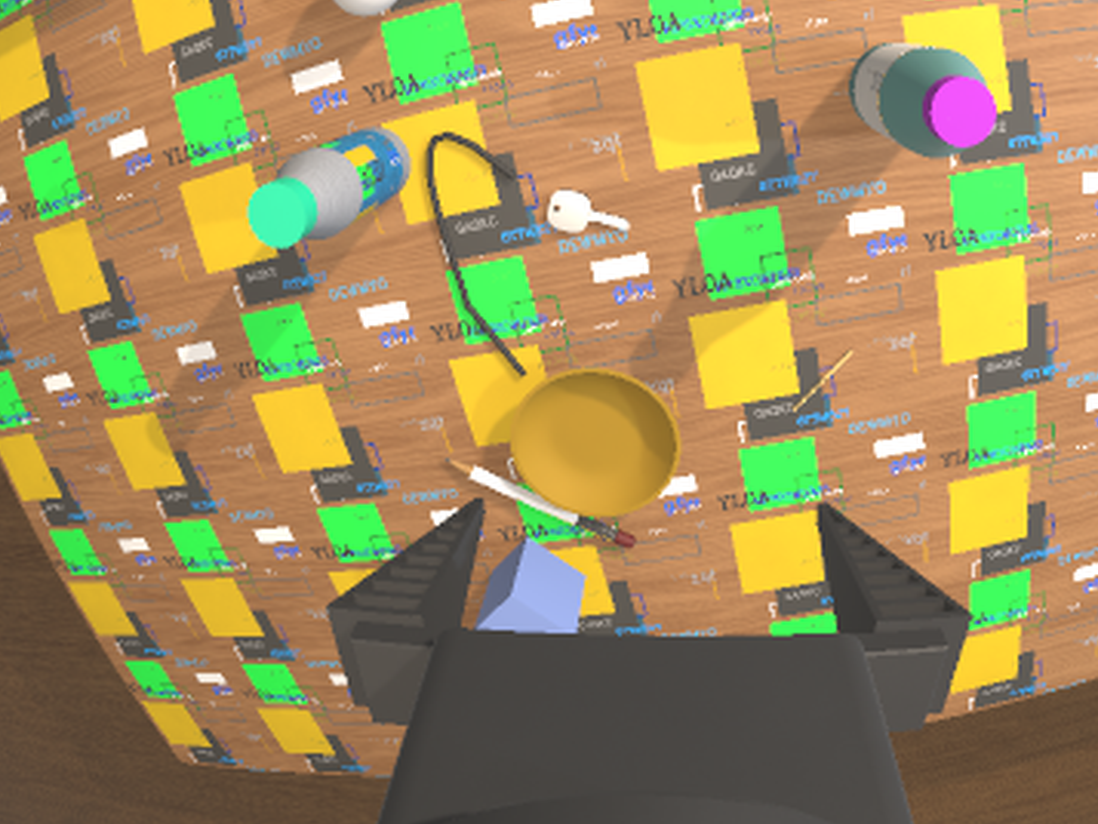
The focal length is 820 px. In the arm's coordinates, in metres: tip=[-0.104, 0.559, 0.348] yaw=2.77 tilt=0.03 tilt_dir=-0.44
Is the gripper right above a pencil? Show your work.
Pencil: pixel (542, 505)
Spot straight below the gripper: (667, 219)
Error right in the image ≈ -0.078 m
Error up in the image ≈ -0.189 m
Image right, in the arm's axes = (cos(yaw), sin(yaw)) = (cos(2.77), sin(2.77)) = (-0.932, 0.363)
Image up, in the arm's axes = (-sin(yaw), cos(yaw)) = (-0.363, -0.932)
Move = error right * image right + error up * image up = -0.078 * (-0.932, 0.363) + (-0.189) * (-0.363, -0.932) = (0.141, 0.148) m
New position = tip + move = (-0.104, 0.559) + (0.141, 0.148) = (0.037, 0.707) m
Distance to move = sqrt(0.141^2 + 0.148^2) = 0.204 m
Lined up (within 0.02 m)? 0.204 >= 0.02, so no
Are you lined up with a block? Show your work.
Block: pixel (533, 591)
Spot straight below the gripper: (667, 219)
Error right in the image ≈ -0.081 m
Error up in the image ≈ -0.231 m
Image right, in the arm's axes = (cos(yaw), sin(yaw)) = (cos(2.77), sin(2.77)) = (-0.932, 0.363)
Image up, in the arm's axes = (-sin(yaw), cos(yaw)) = (-0.363, -0.932)
Move = error right * image right + error up * image up = -0.081 * (-0.932, 0.363) + (-0.231) * (-0.363, -0.932) = (0.159, 0.186) m
New position = tip + move = (-0.104, 0.559) + (0.159, 0.186) = (0.055, 0.745) m
Distance to move = sqrt(0.159^2 + 0.186^2) = 0.245 m
Lined up (within 0.02 m)? 0.245 >= 0.02, so no
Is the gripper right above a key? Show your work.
Key: pixel (576, 213)
Spot straight below the gripper: (667, 219)
Error right in the image ≈ -0.052 m
Error up in the image ≈ 0.003 m
Image right, in the arm's axes = (cos(yaw), sin(yaw)) = (cos(2.77), sin(2.77)) = (-0.932, 0.363)
Image up, in the arm's axes = (-sin(yaw), cos(yaw)) = (-0.363, -0.932)
Move = error right * image right + error up * image up = -0.052 * (-0.932, 0.363) + 0.003 * (-0.363, -0.932) = (0.047, -0.022) m
New position = tip + move = (-0.104, 0.559) + (0.047, -0.022) = (-0.057, 0.537) m
Distance to move = sqrt(0.047^2 + (-0.022)^2) = 0.052 m
Lined up (within 0.02 m)? 0.052 >= 0.02, so no
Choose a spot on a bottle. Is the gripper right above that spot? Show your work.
Bottle: pixel (924, 96)
Spot straight below the gripper: (667, 219)
Error right in the image ≈ 0.112 m
Error up in the image ≈ 0.084 m
Image right, in the arm's axes = (cos(yaw), sin(yaw)) = (cos(2.77), sin(2.77)) = (-0.932, 0.363)
Image up, in the arm's axes = (-sin(yaw), cos(yaw)) = (-0.363, -0.932)
Move = error right * image right + error up * image up = 0.112 * (-0.932, 0.363) + 0.084 * (-0.363, -0.932) = (-0.135, -0.038) m
New position = tip + move = (-0.104, 0.559) + (-0.135, -0.038) = (-0.239, 0.521) m
Distance to move = sqrt((-0.135)^2 + (-0.038)^2) = 0.140 m
Lined up (within 0.02 m)? 0.140 >= 0.02, so no
